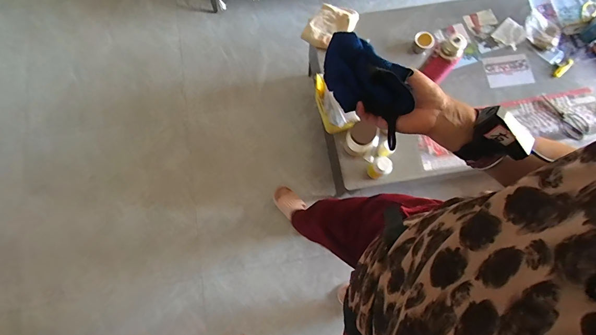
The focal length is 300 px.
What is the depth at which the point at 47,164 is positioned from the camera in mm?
1501

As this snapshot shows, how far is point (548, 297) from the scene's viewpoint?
0.614 feet

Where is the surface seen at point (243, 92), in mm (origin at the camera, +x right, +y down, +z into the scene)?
(-294, -407, 1594)

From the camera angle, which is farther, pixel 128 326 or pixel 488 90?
pixel 128 326

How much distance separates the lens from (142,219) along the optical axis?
4.524 feet

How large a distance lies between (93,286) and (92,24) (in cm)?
142.8

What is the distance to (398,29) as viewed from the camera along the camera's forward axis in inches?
49.81

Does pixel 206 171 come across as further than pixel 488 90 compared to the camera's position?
Yes

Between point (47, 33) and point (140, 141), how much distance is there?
0.88 metres

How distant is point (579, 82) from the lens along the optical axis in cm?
112.5

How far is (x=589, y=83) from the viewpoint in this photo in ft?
3.69

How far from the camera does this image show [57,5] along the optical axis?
1.71m

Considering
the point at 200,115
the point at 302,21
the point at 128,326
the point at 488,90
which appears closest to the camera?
the point at 488,90

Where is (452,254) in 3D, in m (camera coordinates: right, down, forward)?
(0.139, 0.079, 0.267)

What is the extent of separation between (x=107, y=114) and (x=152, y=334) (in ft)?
3.60

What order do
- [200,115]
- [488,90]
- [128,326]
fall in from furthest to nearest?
[200,115] > [128,326] > [488,90]

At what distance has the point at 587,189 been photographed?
0.720 feet

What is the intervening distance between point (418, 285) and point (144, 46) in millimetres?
1805

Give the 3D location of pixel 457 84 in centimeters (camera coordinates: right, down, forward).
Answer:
(63.1, -32.6, 116.5)

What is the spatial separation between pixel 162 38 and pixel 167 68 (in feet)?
0.60

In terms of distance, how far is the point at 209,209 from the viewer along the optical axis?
1.46 meters

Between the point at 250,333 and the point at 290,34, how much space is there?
5.149 feet

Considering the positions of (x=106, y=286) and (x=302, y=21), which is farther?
(x=302, y=21)
